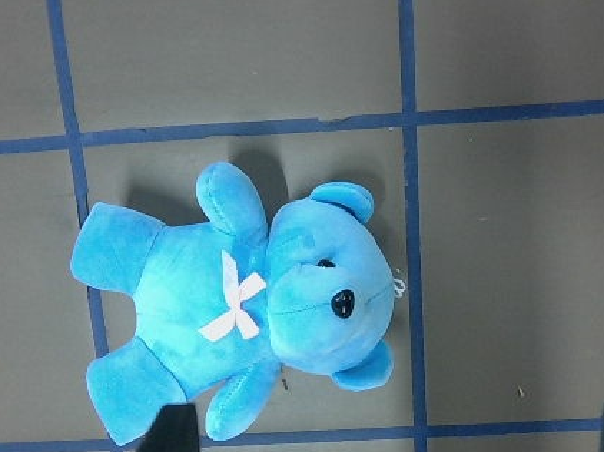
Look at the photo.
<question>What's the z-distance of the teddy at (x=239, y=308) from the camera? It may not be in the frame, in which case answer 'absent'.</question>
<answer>41.7 cm</answer>
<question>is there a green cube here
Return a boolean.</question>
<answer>False</answer>
